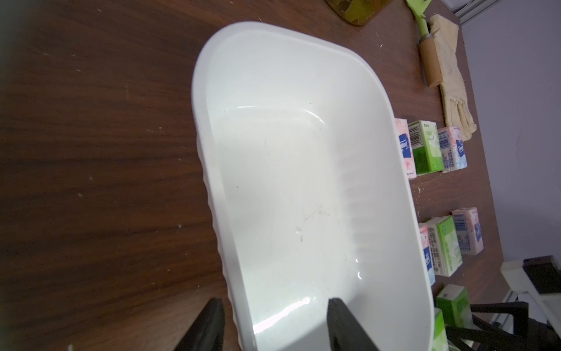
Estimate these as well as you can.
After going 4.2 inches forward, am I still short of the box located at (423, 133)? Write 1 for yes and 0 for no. 1
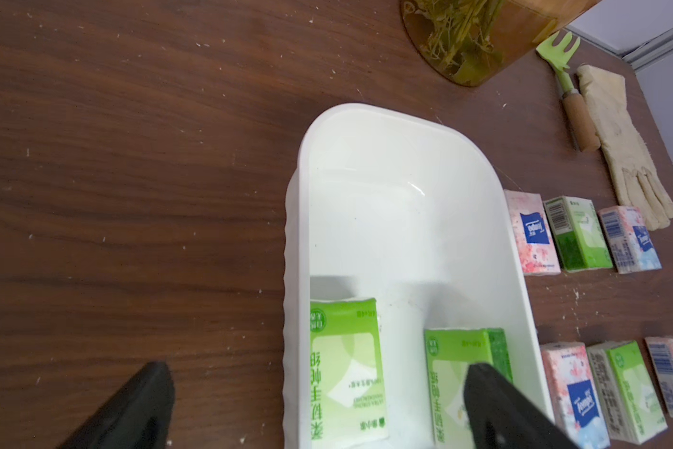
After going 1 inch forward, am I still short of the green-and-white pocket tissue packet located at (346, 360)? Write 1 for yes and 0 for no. 1
